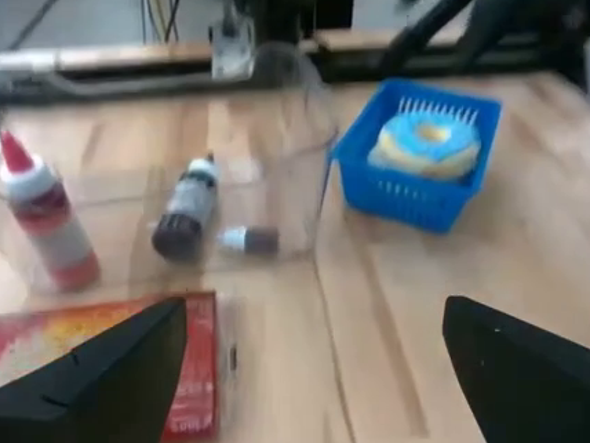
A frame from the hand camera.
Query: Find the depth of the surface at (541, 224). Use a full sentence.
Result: From the lens, the surface at (541, 224) is about 0.382 m away.
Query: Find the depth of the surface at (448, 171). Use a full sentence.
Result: From the lens, the surface at (448, 171) is about 0.352 m away.
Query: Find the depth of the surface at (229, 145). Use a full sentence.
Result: From the lens, the surface at (229, 145) is about 0.471 m away.
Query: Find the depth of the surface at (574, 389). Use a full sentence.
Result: From the lens, the surface at (574, 389) is about 0.068 m away.
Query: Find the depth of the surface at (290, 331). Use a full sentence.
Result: From the lens, the surface at (290, 331) is about 0.302 m away.
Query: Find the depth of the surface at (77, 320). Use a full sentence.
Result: From the lens, the surface at (77, 320) is about 0.287 m away.
